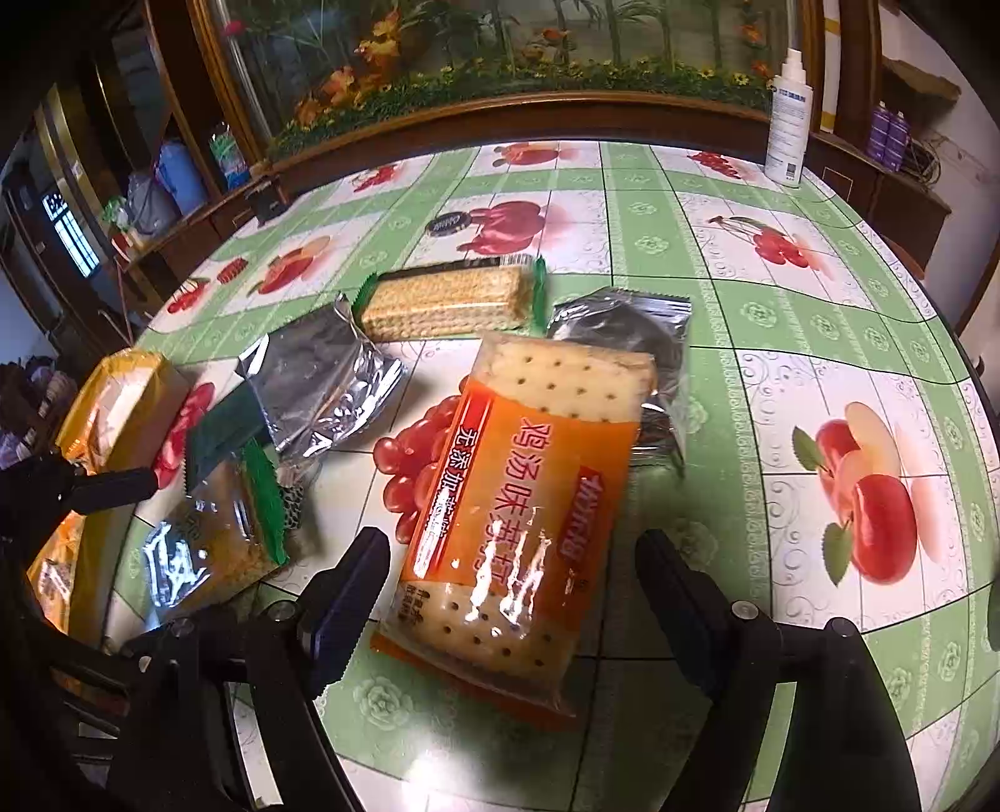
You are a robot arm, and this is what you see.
Suppose a robot labels objects in order along a horizontal pass, and the orange cracker pack gets a later label than the white spray bottle at (786, 156). Did it start at the left or right?
=> right
If the white spray bottle at (786, 156) were moved halfway toward the orange cracker pack, would it then be right of the orange cracker pack in the camera's view?
=> yes
